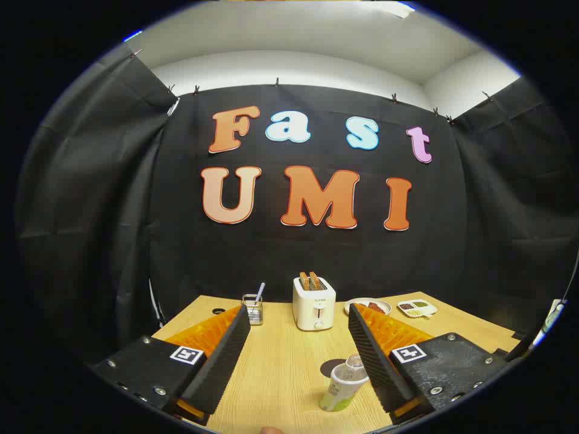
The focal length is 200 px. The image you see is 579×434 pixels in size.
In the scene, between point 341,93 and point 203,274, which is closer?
point 203,274

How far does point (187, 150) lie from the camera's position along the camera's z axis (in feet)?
3.036

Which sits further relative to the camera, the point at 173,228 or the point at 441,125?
the point at 441,125

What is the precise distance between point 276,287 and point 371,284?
18.41 inches

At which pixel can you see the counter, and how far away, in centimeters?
(283,367), 33.9 centimeters

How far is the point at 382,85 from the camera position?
3.656 ft

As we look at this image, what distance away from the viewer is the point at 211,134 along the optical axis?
949 millimetres

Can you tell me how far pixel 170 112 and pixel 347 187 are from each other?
1267mm

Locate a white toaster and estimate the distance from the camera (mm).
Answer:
(314, 303), 521 mm

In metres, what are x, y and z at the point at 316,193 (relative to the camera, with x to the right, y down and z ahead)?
(0.123, -0.127, 0.905)

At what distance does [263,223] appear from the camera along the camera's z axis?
2.911ft

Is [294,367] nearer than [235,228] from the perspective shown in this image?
Yes

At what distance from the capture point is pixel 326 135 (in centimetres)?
96.3

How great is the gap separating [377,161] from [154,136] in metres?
1.289

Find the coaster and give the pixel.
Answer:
(331, 367)

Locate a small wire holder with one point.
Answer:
(253, 308)

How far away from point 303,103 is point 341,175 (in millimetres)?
578

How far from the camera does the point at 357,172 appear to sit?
0.934 m

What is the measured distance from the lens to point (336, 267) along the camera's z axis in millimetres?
872

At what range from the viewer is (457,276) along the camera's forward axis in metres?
0.865

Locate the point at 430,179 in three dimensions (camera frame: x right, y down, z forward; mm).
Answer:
(842, -269, 954)
